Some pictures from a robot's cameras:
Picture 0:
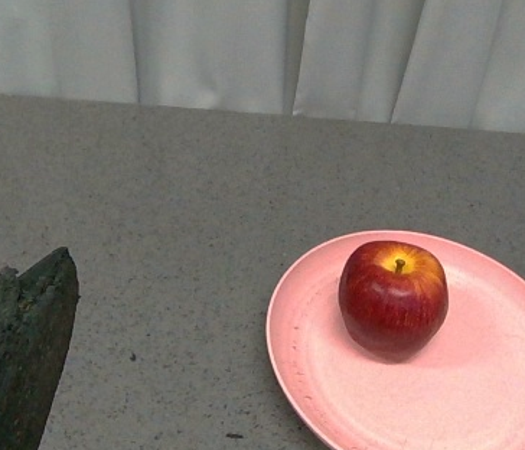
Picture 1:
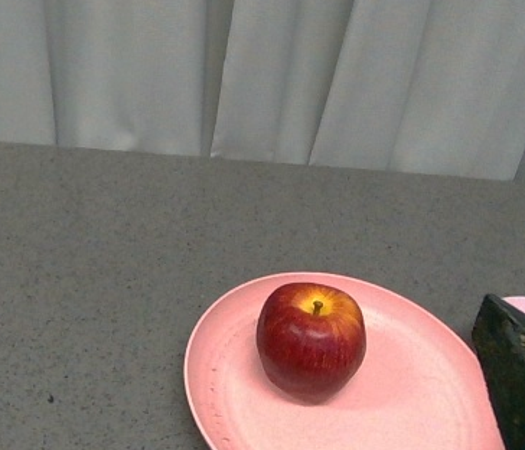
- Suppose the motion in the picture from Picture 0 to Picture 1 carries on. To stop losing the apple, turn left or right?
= left
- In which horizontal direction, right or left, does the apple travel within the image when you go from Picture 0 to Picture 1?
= left
